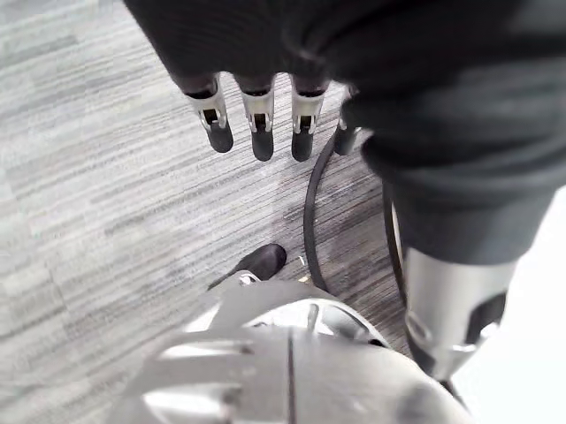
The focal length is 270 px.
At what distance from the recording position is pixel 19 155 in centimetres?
53.5

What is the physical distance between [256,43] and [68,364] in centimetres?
71.1

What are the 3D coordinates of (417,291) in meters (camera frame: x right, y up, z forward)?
(0.036, -0.020, 0.076)

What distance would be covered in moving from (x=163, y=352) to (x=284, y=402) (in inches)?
2.93

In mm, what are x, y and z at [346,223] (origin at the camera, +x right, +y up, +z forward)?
(136, -8, 652)

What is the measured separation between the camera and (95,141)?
564 mm

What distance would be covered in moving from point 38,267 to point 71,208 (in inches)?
5.12

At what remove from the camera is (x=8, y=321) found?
20.03 inches

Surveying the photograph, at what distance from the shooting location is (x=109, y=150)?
0.566 m

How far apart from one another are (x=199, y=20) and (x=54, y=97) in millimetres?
707

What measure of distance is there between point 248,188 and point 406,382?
0.536 meters

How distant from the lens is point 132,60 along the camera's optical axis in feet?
1.899

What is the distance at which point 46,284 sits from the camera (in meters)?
0.526

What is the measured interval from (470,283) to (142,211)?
24.41 inches

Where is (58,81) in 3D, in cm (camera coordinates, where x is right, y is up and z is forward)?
(-48.6, 28.9, 55.4)

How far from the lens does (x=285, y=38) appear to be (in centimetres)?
6.5

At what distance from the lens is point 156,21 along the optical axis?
70mm

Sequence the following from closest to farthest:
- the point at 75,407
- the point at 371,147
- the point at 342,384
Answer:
the point at 371,147, the point at 342,384, the point at 75,407

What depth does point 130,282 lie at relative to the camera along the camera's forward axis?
1.823 ft

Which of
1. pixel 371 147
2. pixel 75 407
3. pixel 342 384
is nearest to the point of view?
pixel 371 147

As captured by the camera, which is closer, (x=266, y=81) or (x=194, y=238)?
(x=266, y=81)

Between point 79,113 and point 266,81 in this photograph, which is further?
point 79,113

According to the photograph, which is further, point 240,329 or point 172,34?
point 240,329
